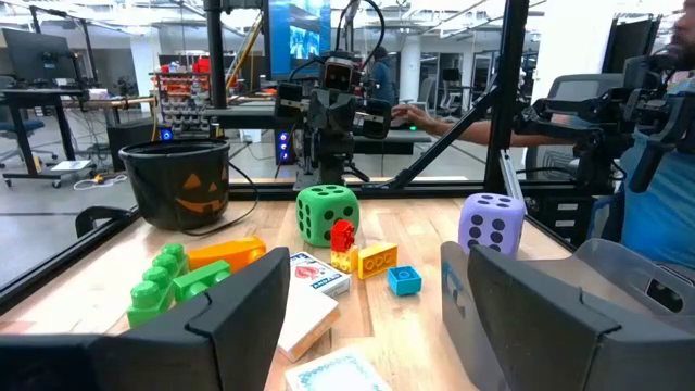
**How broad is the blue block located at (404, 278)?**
about 4.0 cm

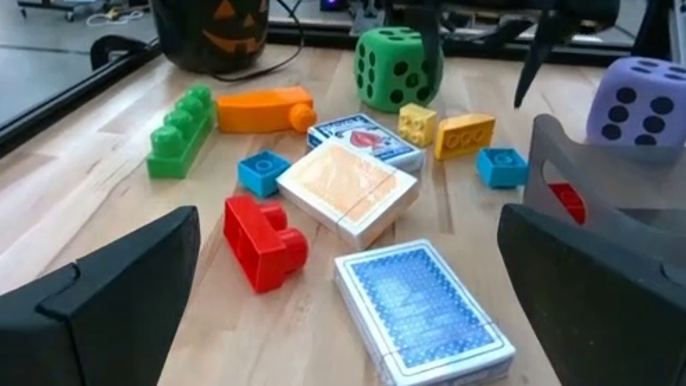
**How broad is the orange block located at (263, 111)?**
about 4.5 cm

